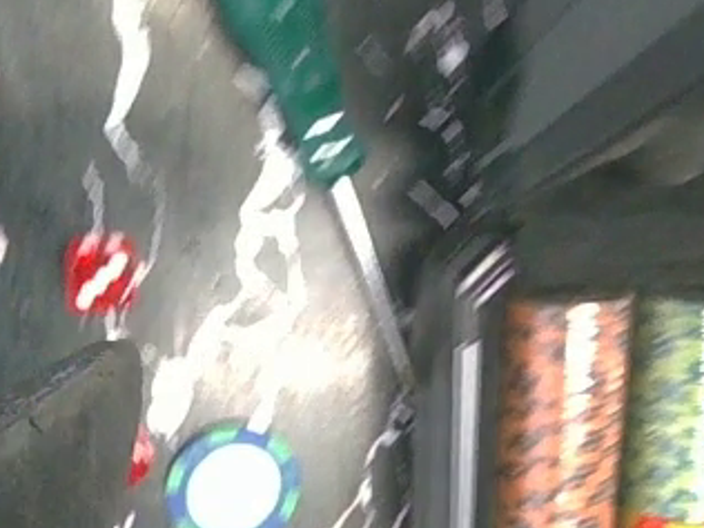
Prompt: Estimate depth: point (373, 123). [metres]
Response: 0.287 m

Prompt: What's the depth to the green-handled screwdriver at (277, 23) (metres)?
Response: 0.254 m

Prompt: How long would a straight line from the green-handled screwdriver at (277, 23) to the red die at (101, 272) be (metres)?
Response: 0.086 m

Prompt: Distance from point (529, 393) to point (653, 375) (metres)?
Response: 0.042 m

Prompt: Depth of the red die at (101, 272) from the viewer (metres)?
Response: 0.277 m

Prompt: How far back from the lens is point (52, 330) (metres)?
Response: 0.278 m

